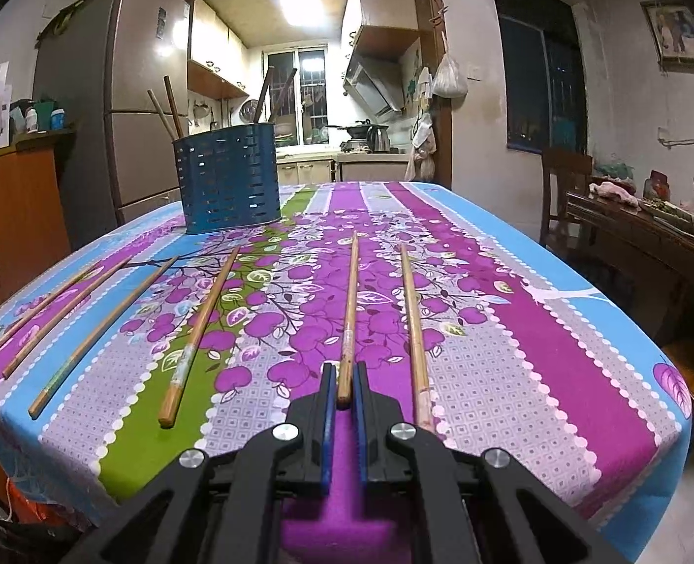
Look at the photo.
What depth does the camera see the spot at pixel (178,212) at? 24 in
Which is further off, the spot at pixel (281,212) or the spot at pixel (531,181)? The spot at pixel (531,181)
How far away from the viewer does the spot at pixel (354,411) sit? 4 in
Please report the distance between the lens and the spot at pixel (538,351). 6 in
what depth is the spot at pixel (137,114) at 31 in
Tell me how far into the scene the spot at pixel (305,122) sits, measured from the camera. 131 in
Taking depth into account, what's the distance between the spot at pixel (354,411) and the spot at pixel (281,212)? 16 in
